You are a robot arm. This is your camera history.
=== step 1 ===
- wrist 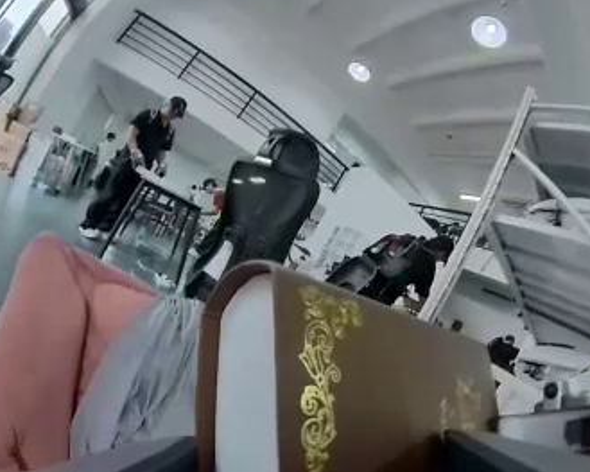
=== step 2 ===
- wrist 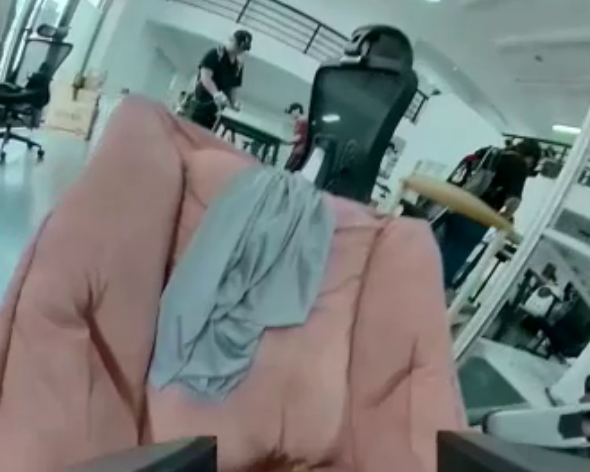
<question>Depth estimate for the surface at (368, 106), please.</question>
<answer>0.94 m</answer>
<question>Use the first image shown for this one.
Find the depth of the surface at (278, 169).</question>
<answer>1.07 m</answer>
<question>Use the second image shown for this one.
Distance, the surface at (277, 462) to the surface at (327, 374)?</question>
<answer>0.18 m</answer>
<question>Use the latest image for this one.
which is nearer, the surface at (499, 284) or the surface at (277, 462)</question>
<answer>The surface at (277, 462)</answer>
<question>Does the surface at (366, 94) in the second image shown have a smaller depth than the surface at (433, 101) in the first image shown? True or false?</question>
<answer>True</answer>
